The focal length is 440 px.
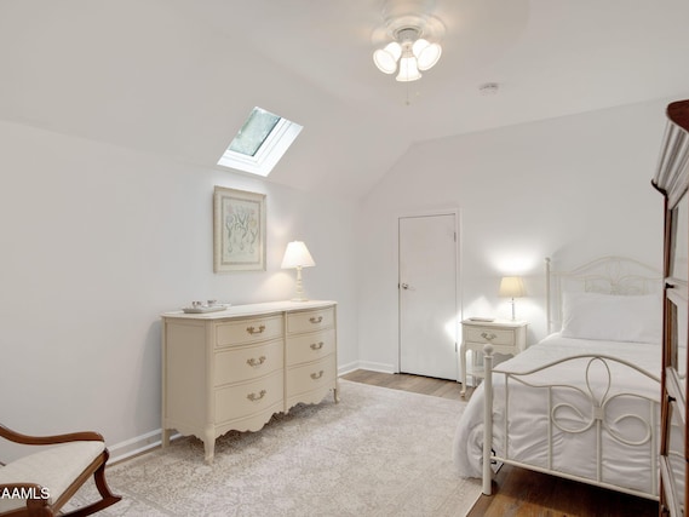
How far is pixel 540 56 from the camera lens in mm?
2977

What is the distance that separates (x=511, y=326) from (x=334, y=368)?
165 centimetres

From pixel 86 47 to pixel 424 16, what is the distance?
1.82m

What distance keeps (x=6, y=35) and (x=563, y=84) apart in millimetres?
3614

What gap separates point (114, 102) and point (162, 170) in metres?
0.61

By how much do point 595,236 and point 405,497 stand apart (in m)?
2.94

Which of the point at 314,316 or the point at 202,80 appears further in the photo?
the point at 314,316

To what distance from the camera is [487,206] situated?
461 cm

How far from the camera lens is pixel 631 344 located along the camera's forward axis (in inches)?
132

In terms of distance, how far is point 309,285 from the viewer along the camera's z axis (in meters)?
4.69

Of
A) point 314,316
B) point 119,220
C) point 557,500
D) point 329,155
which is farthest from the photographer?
point 329,155

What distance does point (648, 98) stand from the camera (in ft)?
12.6

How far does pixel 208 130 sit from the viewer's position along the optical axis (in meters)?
3.27

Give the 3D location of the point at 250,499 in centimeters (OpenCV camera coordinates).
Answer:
(-51, 129, 235)

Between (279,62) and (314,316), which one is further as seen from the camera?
(314,316)

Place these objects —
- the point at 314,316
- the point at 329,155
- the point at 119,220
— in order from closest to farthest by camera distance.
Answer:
the point at 119,220, the point at 314,316, the point at 329,155

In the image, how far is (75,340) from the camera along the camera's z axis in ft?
8.63

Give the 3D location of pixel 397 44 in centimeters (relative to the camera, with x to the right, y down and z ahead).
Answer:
(30, -123, 254)

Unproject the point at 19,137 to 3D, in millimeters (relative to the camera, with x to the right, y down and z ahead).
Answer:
(-1807, -674, 2397)

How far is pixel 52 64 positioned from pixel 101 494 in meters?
2.22

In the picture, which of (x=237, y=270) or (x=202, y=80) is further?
(x=237, y=270)

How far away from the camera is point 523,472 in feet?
8.93

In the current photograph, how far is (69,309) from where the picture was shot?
2600 mm
